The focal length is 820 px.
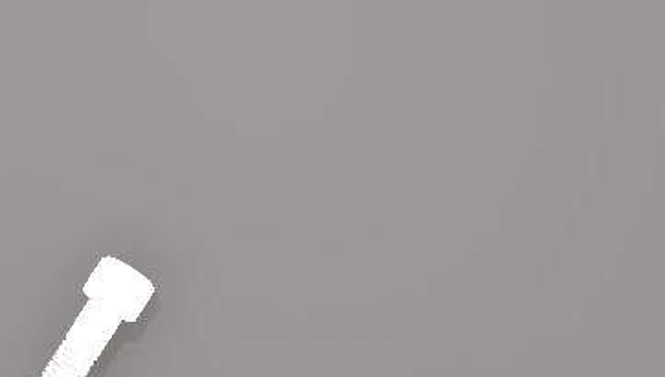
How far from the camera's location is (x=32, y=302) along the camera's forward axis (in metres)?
0.124

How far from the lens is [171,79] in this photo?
127 millimetres

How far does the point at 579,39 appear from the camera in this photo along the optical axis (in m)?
0.133

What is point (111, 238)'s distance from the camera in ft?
0.412

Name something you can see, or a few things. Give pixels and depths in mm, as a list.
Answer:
- bolt (90,331): 118 mm
